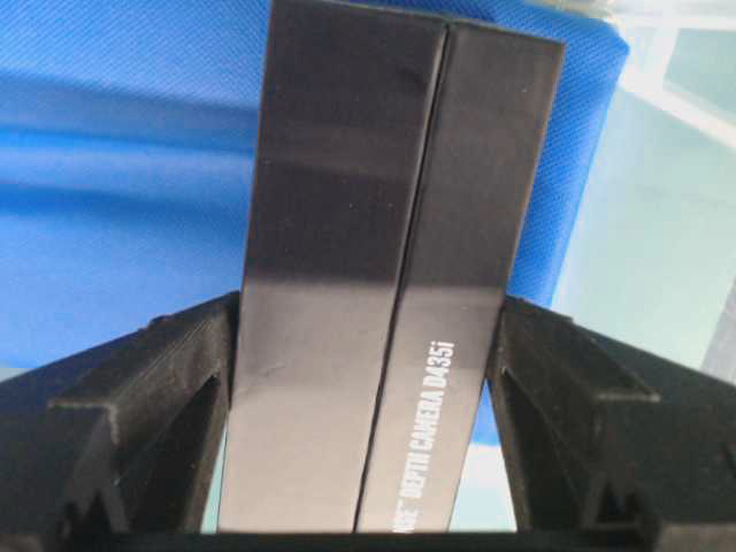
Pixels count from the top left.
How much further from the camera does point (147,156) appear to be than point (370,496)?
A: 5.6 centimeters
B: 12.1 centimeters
A
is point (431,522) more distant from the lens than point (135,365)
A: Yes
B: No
A
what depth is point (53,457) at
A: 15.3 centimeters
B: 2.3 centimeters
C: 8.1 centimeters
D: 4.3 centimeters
C
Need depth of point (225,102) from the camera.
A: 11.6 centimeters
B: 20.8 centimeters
B
